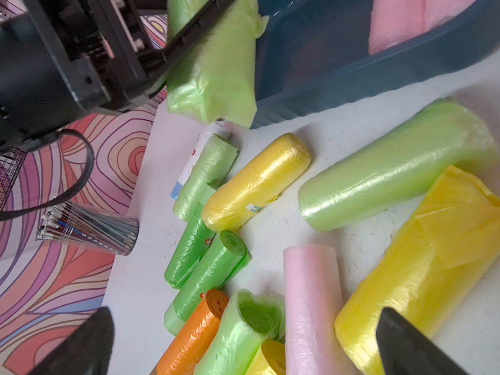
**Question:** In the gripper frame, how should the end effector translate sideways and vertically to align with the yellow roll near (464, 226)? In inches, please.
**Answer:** Right by 5.2 in / down by 0.8 in

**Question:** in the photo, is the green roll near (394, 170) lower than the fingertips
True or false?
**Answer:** False

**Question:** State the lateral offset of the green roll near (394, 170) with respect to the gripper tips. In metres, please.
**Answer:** Right by 0.116 m

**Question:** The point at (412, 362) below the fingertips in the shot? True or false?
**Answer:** True

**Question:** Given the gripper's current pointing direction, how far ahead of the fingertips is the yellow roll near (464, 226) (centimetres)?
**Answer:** 7.5 cm

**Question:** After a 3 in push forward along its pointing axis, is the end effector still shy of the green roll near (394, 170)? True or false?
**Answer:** True

